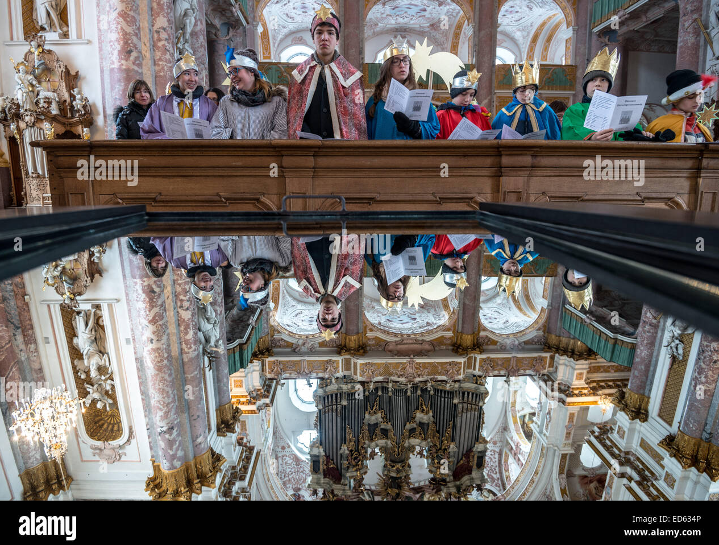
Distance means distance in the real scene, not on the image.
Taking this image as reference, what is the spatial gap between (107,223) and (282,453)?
1144 millimetres

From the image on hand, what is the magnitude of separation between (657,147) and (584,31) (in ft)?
29.4

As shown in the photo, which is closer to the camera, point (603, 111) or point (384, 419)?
point (384, 419)

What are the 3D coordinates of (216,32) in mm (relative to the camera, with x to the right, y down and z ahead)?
(-2969, -4980, 8228)

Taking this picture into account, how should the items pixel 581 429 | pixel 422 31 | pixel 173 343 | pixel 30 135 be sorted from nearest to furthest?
pixel 581 429 < pixel 173 343 < pixel 30 135 < pixel 422 31

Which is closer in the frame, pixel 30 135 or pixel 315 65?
pixel 315 65

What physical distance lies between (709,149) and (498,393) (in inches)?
147

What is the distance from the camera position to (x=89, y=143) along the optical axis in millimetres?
2998

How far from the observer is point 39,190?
465cm

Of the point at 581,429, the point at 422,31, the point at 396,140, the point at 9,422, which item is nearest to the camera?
the point at 9,422

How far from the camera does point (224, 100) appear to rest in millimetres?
3779

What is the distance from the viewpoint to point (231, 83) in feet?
12.1

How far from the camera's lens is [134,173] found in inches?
123

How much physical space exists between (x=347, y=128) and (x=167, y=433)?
3216 millimetres

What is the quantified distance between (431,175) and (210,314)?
266 cm

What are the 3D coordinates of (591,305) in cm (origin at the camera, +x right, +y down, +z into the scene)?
(62, 9, 106)

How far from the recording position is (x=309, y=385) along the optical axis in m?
1.02

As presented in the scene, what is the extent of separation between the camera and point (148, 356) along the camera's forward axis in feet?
4.32

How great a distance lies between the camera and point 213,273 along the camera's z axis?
1232mm

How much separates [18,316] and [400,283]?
0.94m

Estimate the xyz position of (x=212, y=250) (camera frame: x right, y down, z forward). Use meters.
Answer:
(-0.52, -0.08, 1.41)

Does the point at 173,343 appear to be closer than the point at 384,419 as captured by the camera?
No

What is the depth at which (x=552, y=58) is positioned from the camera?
1385 cm
